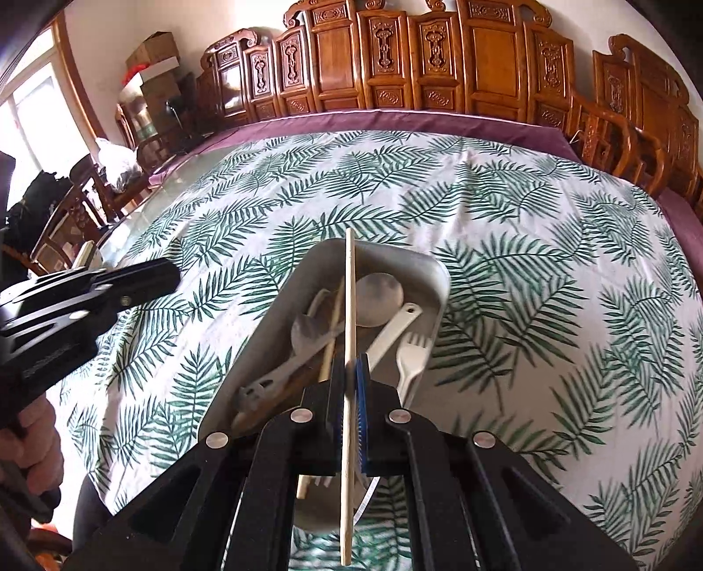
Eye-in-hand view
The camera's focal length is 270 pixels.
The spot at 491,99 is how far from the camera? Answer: 75.7 centimetres
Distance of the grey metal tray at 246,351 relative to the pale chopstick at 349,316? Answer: 9.4 centimetres
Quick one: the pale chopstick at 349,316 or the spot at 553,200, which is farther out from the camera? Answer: the spot at 553,200
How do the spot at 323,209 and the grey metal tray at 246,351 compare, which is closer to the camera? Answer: the grey metal tray at 246,351
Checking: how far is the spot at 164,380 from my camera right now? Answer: 24.0 centimetres
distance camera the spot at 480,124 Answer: 74.6 centimetres
